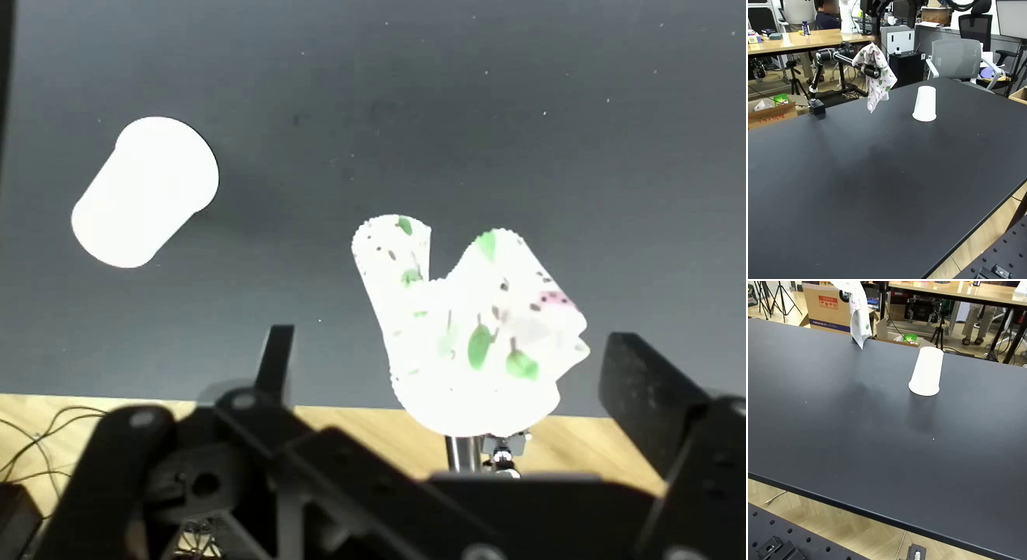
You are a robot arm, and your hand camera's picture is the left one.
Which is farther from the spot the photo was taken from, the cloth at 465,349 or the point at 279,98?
the point at 279,98
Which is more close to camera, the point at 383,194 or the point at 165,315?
the point at 383,194
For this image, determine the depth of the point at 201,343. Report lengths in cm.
60.8 cm
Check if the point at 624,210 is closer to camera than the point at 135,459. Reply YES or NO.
NO
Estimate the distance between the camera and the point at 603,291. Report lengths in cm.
54.2 cm
